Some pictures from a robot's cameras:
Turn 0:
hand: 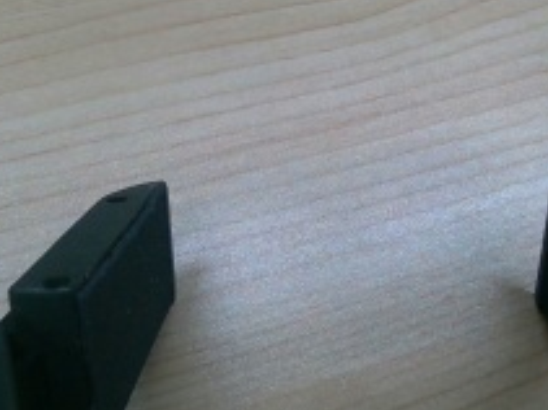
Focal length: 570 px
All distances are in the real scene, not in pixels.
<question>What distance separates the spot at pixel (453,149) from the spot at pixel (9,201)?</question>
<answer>95 mm</answer>
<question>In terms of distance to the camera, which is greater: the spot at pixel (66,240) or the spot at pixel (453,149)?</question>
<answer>the spot at pixel (453,149)</answer>
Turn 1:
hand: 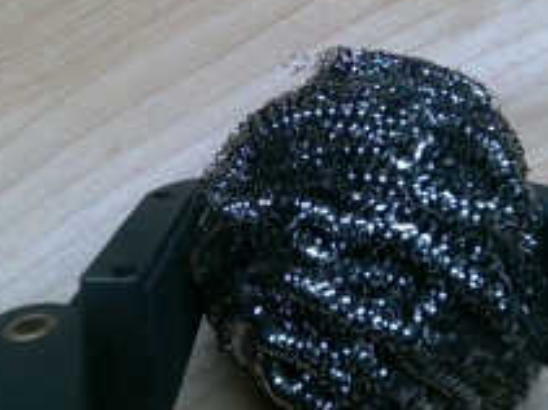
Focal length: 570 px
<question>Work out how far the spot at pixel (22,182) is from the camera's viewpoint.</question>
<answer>131 mm</answer>
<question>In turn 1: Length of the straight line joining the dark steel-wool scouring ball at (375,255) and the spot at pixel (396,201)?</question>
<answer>7 mm</answer>
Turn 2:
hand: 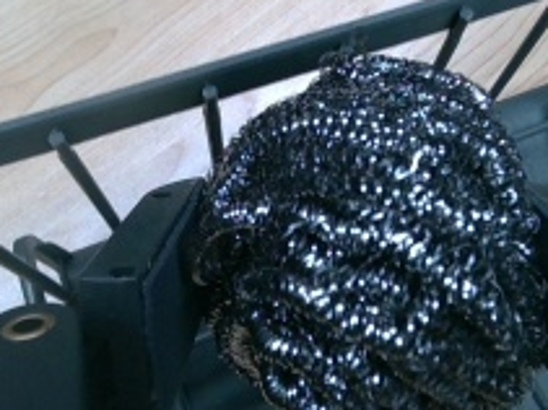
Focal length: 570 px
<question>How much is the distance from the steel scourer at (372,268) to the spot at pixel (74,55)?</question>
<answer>186 mm</answer>
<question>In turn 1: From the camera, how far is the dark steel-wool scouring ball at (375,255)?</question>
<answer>70 mm</answer>
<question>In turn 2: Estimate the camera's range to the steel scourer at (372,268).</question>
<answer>71 mm</answer>
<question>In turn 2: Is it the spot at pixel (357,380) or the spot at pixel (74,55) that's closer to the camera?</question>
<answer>the spot at pixel (357,380)</answer>
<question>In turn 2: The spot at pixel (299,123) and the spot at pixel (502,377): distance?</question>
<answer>45 mm</answer>
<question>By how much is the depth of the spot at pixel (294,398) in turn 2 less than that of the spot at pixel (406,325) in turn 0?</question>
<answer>30 mm</answer>
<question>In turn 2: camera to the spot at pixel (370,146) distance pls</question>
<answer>73 mm</answer>
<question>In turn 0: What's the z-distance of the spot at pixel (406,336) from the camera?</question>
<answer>104 mm</answer>
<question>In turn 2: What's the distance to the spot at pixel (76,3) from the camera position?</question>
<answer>229 mm</answer>
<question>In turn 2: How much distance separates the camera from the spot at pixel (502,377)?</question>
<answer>76 mm</answer>
